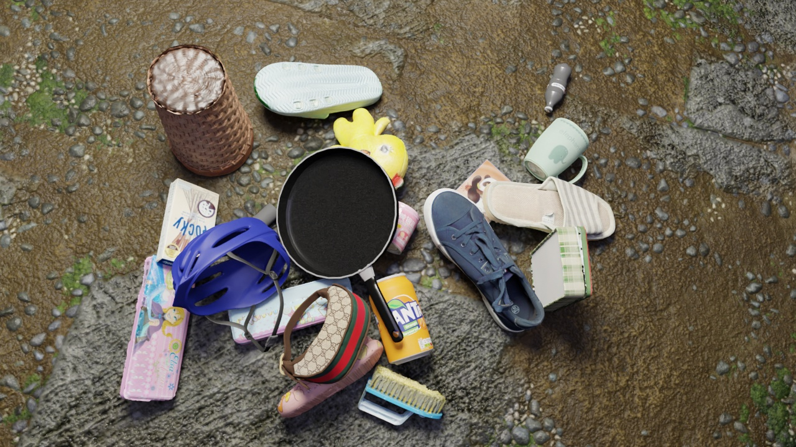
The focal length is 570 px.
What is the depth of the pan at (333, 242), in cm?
96.2
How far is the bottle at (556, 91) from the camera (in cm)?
114.9
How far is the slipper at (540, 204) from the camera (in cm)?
104.5
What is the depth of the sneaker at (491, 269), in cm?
96.8
